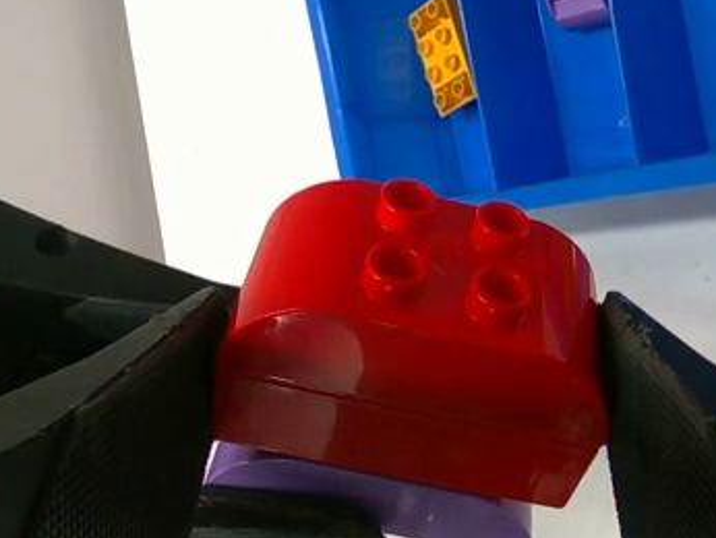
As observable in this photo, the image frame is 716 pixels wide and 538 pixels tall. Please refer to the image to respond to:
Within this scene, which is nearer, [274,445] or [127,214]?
[274,445]

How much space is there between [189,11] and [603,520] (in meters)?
0.537

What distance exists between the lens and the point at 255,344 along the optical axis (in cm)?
12.5

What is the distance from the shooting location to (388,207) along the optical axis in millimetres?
132

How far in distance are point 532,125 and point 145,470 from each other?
0.328m

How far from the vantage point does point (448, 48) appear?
0.445 meters

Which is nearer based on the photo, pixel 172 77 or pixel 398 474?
pixel 398 474

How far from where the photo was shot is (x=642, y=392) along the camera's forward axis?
0.377 feet

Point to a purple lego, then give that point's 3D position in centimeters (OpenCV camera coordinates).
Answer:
(385, 510), at (0.5, 4.3, 14.7)

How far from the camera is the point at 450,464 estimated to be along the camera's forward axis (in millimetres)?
135

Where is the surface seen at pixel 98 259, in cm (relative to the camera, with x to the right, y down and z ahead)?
(-5.7, -0.2, 18.6)

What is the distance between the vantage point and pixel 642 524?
11.7 cm

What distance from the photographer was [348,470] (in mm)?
141

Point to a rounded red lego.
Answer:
(404,344)

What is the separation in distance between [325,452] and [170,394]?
0.094 feet

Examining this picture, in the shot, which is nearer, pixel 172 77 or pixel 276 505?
pixel 276 505

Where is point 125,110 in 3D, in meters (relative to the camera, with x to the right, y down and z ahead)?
(-0.244, -0.168, 0.876)

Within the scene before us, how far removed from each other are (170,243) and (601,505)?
0.528m

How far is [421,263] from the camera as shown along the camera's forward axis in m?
0.124
